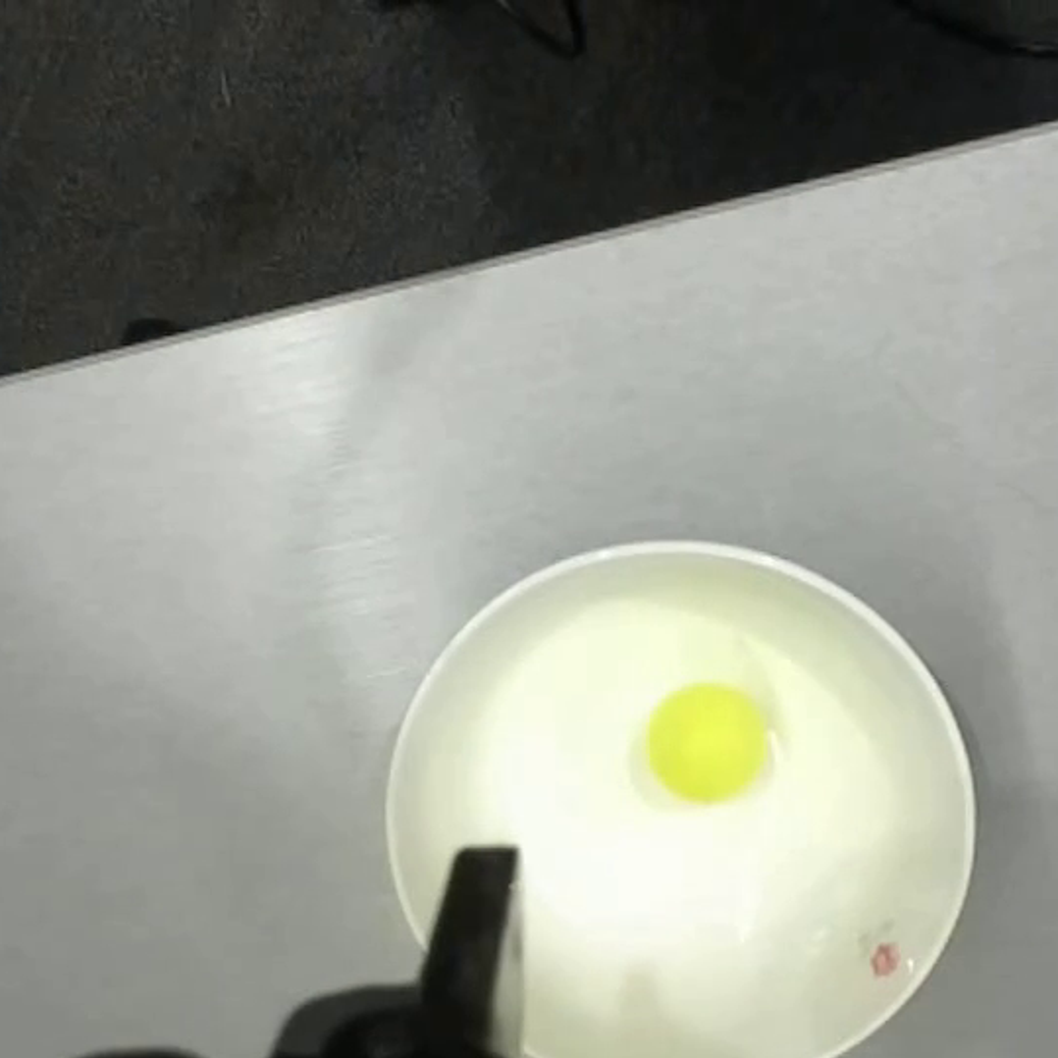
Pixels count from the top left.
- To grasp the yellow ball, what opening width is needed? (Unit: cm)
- 3.8 cm
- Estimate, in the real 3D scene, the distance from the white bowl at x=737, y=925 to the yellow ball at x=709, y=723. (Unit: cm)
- Straight line: 7.6 cm.
